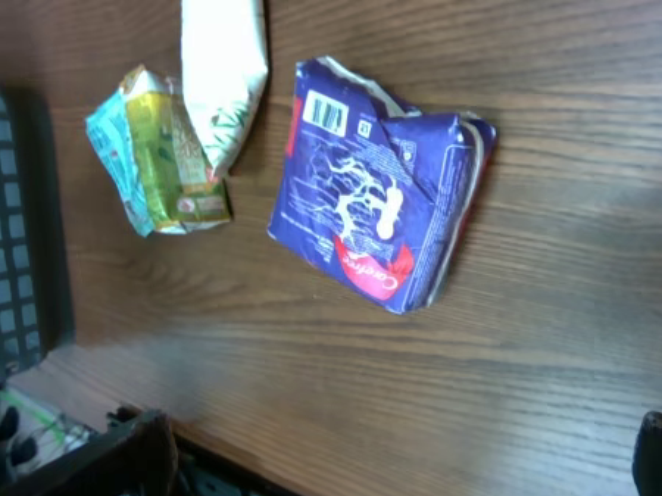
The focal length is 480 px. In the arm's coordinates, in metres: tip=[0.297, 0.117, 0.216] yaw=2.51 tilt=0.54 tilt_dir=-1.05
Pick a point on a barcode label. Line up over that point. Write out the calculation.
Barcode label: at (325, 111)
Where the gripper would land: (581, 250)
Gap right in the image ~ -0.145 m
Gap up in the image ~ 0.081 m
Image right, in the arm's axes = (cos(yaw), sin(yaw)) = (cos(2.51), sin(2.51)) = (-0.807, 0.590)
Image up, in the arm's axes = (-sin(yaw), cos(yaw)) = (-0.590, -0.807)
Move = gap right * image right + gap up * image up = -0.145 * (-0.807, 0.590) + 0.081 * (-0.590, -0.807) = (0.069, -0.151) m
New position = tip + move = (0.297, 0.117) + (0.069, -0.151) = (0.366, -0.034) m
Distance to move = sqrt(0.069**2 + (-0.151)**2) = 0.166 m
Lined up before the move (within 0.02 m)? 0.166 >= 0.02, so no
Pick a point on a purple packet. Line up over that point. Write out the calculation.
Purple packet: at (384, 161)
Where the gripper would land: (581, 250)
Gap right in the image ~ -0.101 m
Gap up in the image ~ 0.052 m
Image right, in the arm's axes = (cos(yaw), sin(yaw)) = (cos(2.51), sin(2.51)) = (-0.807, 0.590)
Image up, in the arm's axes = (-sin(yaw), cos(yaw)) = (-0.590, -0.807)
Move = gap right * image right + gap up * image up = -0.101 * (-0.807, 0.590) + 0.052 * (-0.590, -0.807) = (0.051, -0.102) m
New position = tip + move = (0.297, 0.117) + (0.051, -0.102) = (0.348, 0.015) m
Distance to move = sqrt(0.051**2 + (-0.102)**2) = 0.114 m
Lined up before the move (within 0.02 m)? 0.114 >= 0.02, so no
